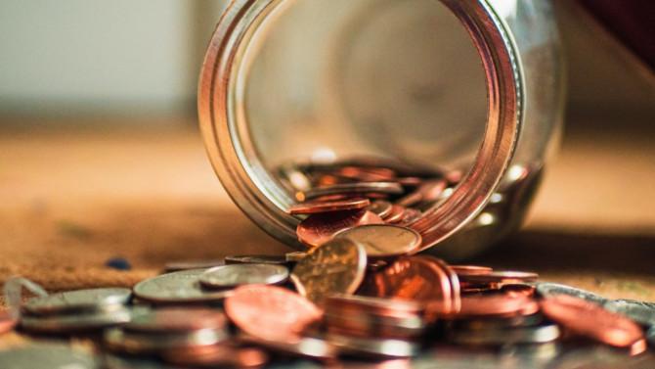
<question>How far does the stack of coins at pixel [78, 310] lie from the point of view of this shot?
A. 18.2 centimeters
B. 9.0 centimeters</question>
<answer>A</answer>
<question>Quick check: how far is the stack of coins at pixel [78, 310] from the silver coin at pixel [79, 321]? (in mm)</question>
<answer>3 millimeters</answer>
